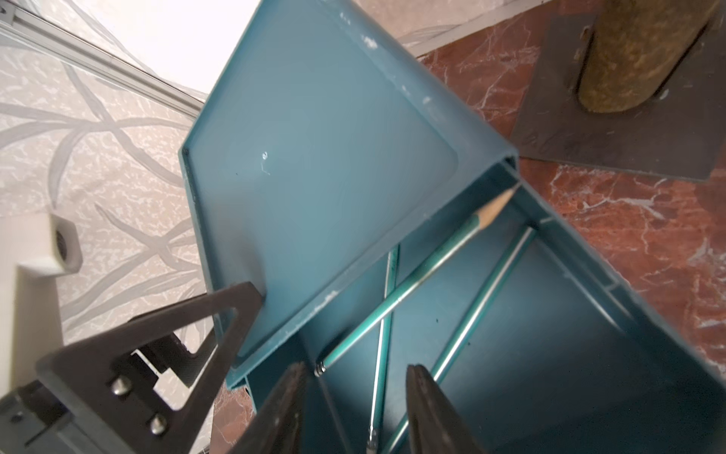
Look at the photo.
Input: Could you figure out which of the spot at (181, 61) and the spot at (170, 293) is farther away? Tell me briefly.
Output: The spot at (170, 293) is farther.
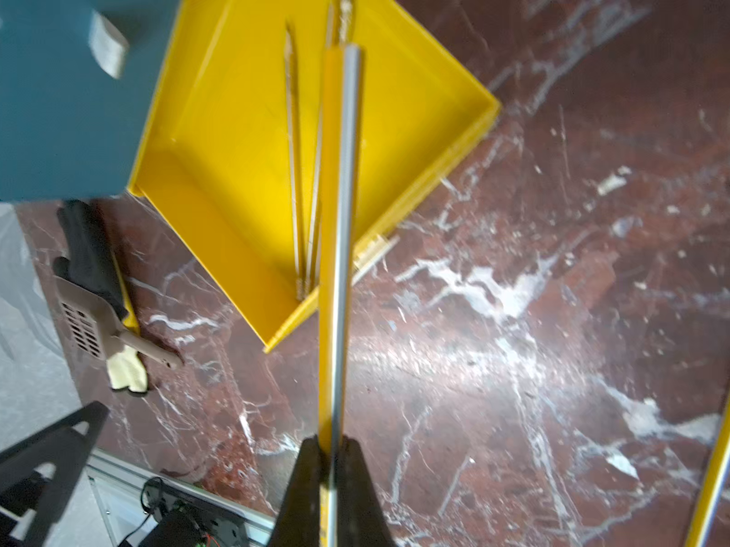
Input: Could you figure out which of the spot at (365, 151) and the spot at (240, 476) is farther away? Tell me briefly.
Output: The spot at (240, 476) is farther.
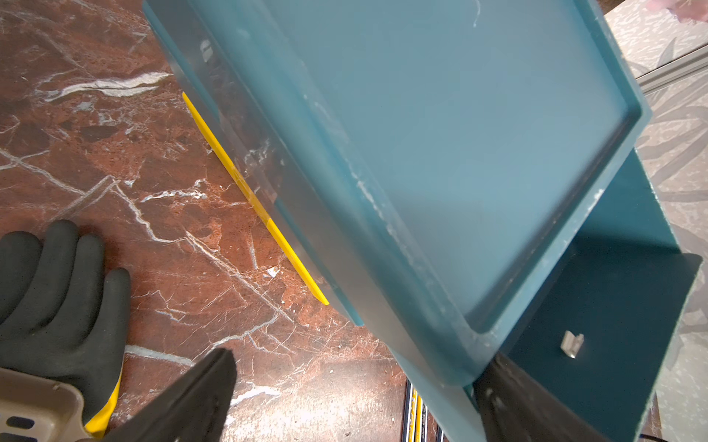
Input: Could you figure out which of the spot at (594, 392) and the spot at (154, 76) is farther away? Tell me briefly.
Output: The spot at (154, 76) is farther.
